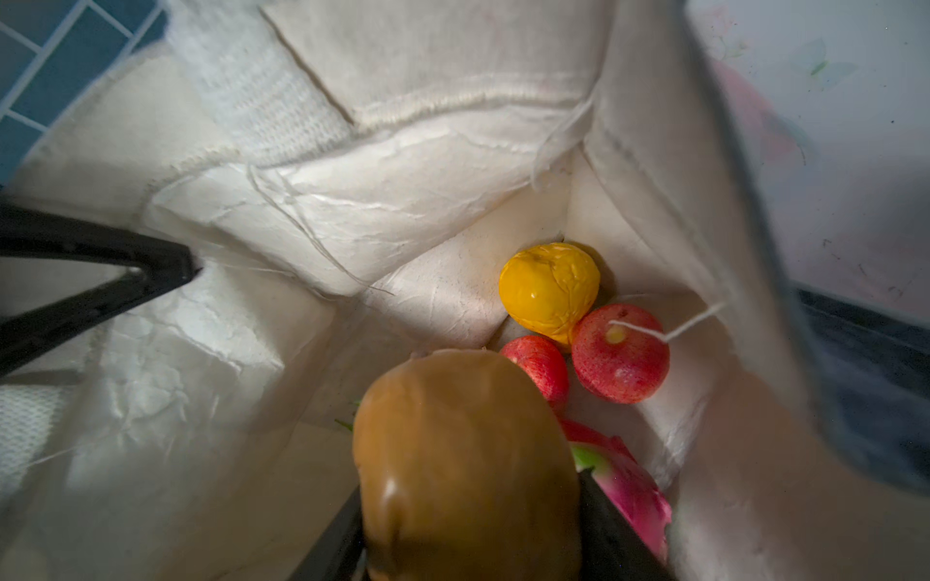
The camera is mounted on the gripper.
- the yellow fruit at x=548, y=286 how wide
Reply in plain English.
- To fit around the yellow fruit at x=548, y=286, the fingers should spread 6.5 centimeters.
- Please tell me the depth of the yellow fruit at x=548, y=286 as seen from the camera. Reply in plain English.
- Seen from the camera, the yellow fruit at x=548, y=286 lies at a depth of 21.8 centimeters.
